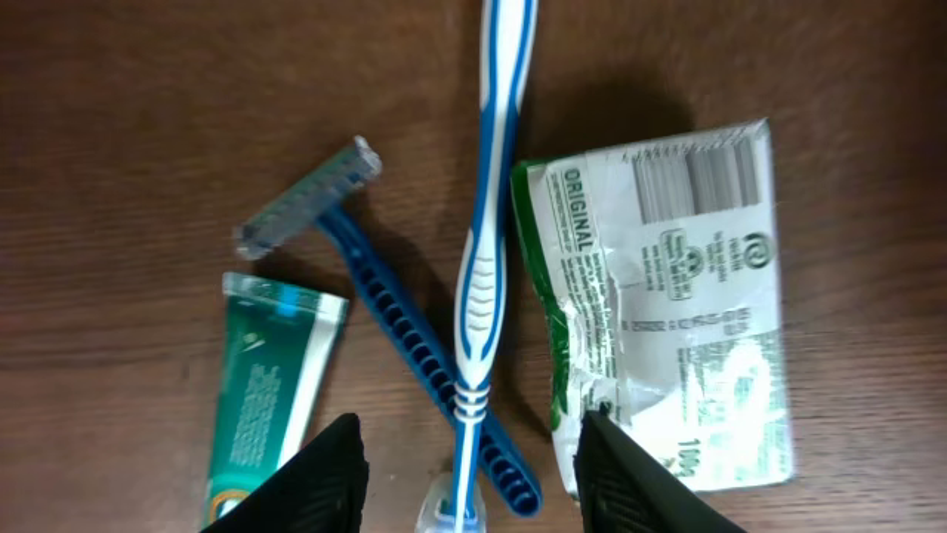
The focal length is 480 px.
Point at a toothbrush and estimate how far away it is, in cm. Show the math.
Position in the image: (508, 22)
Opposite edges: (462, 263), (505, 267)
Size in the image = √((505 - 462)² + (267 - 263)²) = 43 px
Physical size ≈ 1.1 cm
Distance from the camera = focal length · physical size / size in the image = 480 · 1.1 / 43 = 12.3 cm
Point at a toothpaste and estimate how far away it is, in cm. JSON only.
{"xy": [284, 317], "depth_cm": 13.7}
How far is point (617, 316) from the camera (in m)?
0.108
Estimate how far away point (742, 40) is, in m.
0.123
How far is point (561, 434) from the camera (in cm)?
12.2
